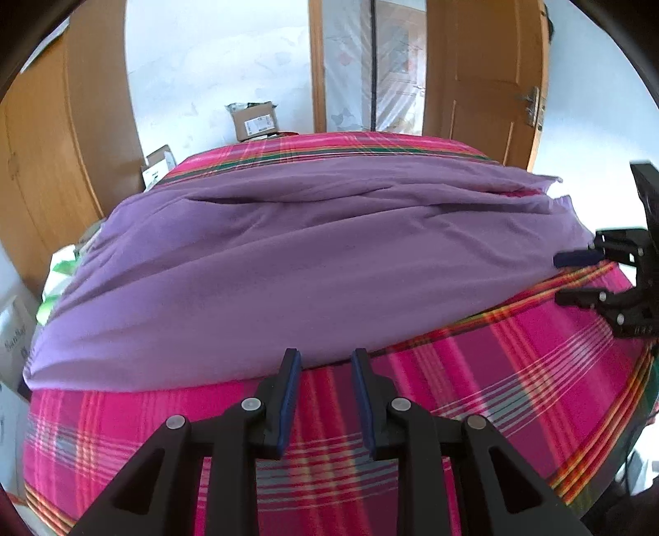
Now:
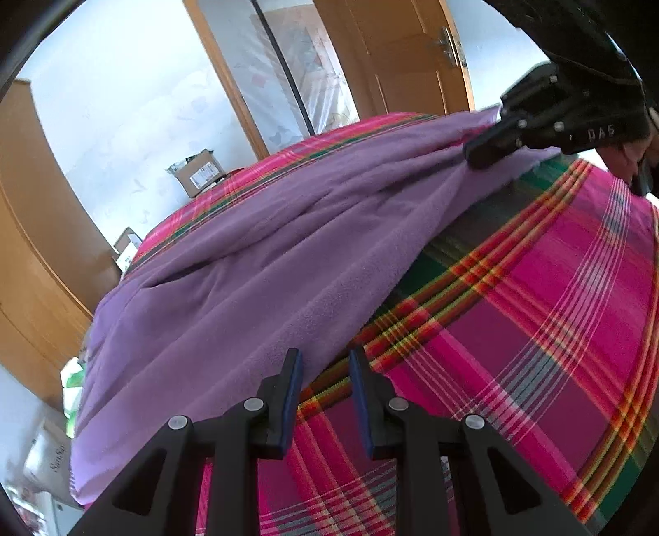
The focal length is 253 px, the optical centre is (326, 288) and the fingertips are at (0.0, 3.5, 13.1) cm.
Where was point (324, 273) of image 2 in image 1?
[363, 253]
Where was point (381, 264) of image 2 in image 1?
[416, 268]
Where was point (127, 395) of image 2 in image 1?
[128, 293]
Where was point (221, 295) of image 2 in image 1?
[260, 234]
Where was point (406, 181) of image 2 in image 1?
[457, 207]
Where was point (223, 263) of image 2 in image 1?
[271, 207]
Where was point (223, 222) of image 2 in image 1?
[276, 172]
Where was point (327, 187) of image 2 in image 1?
[388, 182]
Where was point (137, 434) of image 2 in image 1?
[125, 337]
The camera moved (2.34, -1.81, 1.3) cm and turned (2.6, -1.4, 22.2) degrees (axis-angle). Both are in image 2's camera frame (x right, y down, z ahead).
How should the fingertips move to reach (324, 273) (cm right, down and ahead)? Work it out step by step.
In image 1: (363, 253)
Lens distortion: small
Without the rotation = (363, 253) rotated by (-2.6, 1.4, -22.2) degrees = (355, 252)
Disparity in x = 355 − 324 = 31 px
Pixels from centre = 355 − 326 = 29 px
Depth = (focal length × move right − pixels from centre × move ahead) ÷ disparity = (253 × 2.34 − 29 × 1.3) ÷ 31 = (592.02 − 37.7) ÷ 31 = 554.32 ÷ 31 = 17.9 cm
Right of the camera = (x − centre x) × depth ÷ focal length = (324 − 326) × 17.9 ÷ 253 = -0.1 cm
Down from the camera = (y − centre y) × depth ÷ focal length = (273 − 288) × 17.9 ÷ 253 = -1.1 cm
From the fingertips = (right, down, depth) − fingertips = (-0.1, -1.1, 17.9) − (0.0, 3.5, 13.1) = (-0.1, -4.6, 4.8) cm
Is that point where the fingertips would close? no
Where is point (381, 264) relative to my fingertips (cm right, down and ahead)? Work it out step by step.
In image 1: (416, 268)
Lens distortion: too large to triangulate
Depth ≈ 14.0 cm
Right of the camera = (x − centre x) × depth ÷ focal length = (381 − 326) × 14.0 ÷ 253 = 3.0 cm
Down from the camera = (y − centre y) × depth ÷ focal length = (264 − 288) × 14.0 ÷ 253 = -1.3 cm
From the fingertips = (right, down, depth) − fingertips = (3.0, -1.3, 14.0) − (0.0, 3.5, 13.1) = (3.0, -4.8, 0.9) cm
Is that point where the fingertips would close? no
